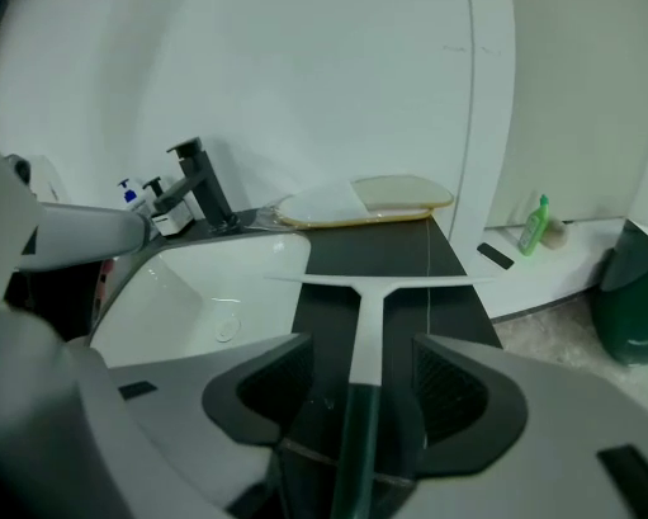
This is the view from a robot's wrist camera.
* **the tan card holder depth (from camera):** Not in the image.
* **the small green bottle depth estimate:** 17 inches.
